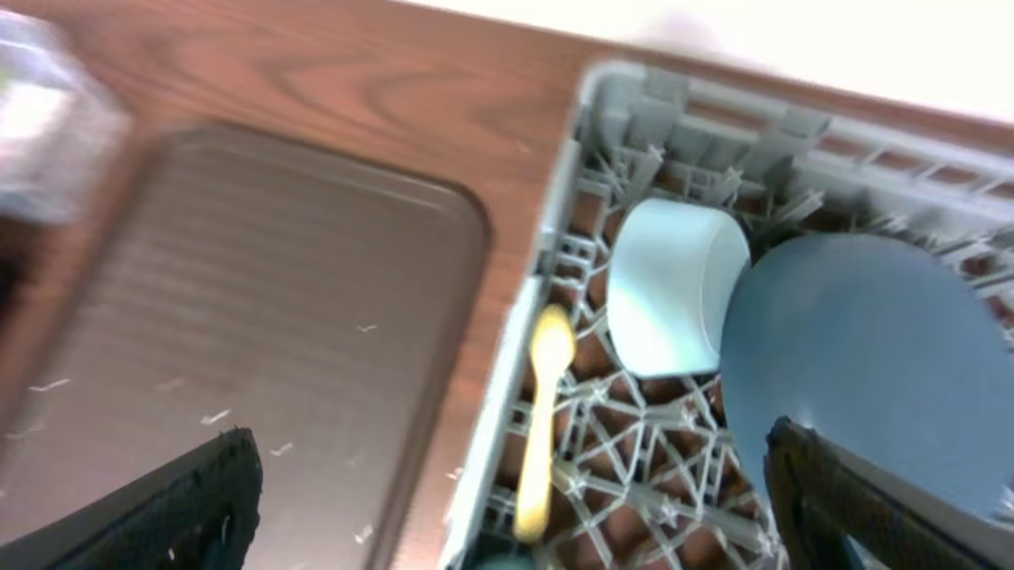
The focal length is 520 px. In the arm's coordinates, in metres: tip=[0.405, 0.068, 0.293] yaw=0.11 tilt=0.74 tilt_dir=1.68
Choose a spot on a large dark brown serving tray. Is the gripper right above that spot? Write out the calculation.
Large dark brown serving tray: pixel (270, 317)
Going straight down, the gripper lands at: (501, 456)
Error right in the image ≈ -0.181 m
Error up in the image ≈ 0.099 m
Image right, in the arm's axes = (cos(yaw), sin(yaw)) = (cos(0.11), sin(0.11)) = (0.994, 0.110)
Image up, in the arm's axes = (-sin(yaw), cos(yaw)) = (-0.110, 0.994)
Move = error right × image right + error up × image up = -0.181 × (0.994, 0.110) + 0.099 × (-0.110, 0.994) = (-0.191, 0.078) m
Goal = tip + move = (0.405, 0.068) + (-0.191, 0.078) = (0.214, 0.146) m
Length of the move = √((-0.191)² + 0.078²) = 0.206 m
Lined up (within 0.02 m)? 0.206 ≥ 0.02, so no
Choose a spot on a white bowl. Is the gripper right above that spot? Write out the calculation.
White bowl: pixel (682, 250)
Going straight down, the gripper lands at: (501, 456)
Error right in the image ≈ 0.102 m
Error up in the image ≈ 0.113 m
Image right, in the arm's axes = (cos(yaw), sin(yaw)) = (cos(0.11), sin(0.11)) = (0.994, 0.110)
Image up, in the arm's axes = (-sin(yaw), cos(yaw)) = (-0.110, 0.994)
Move = error right × image right + error up × image up = 0.102 × (0.994, 0.110) + 0.113 × (-0.110, 0.994) = (0.089, 0.124) m
Goal = tip + move = (0.405, 0.068) + (0.089, 0.124) = (0.494, 0.192) m
Length of the move = √(0.089² + 0.124²) = 0.153 m
Lined up (within 0.02 m)? 0.153 ≥ 0.02, so no
